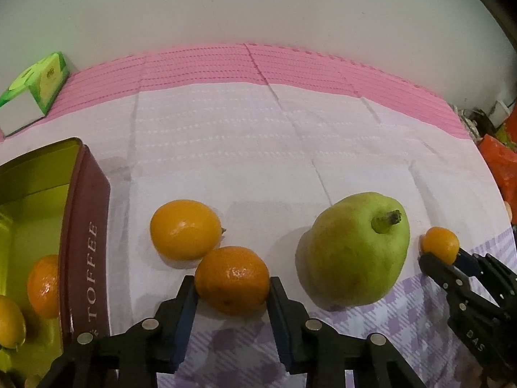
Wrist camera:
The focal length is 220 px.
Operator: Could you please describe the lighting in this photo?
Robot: Fairly soft and dim
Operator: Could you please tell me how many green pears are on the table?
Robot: One
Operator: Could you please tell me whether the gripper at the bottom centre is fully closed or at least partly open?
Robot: At least partly open
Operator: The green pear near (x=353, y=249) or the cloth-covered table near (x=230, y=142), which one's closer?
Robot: green pear
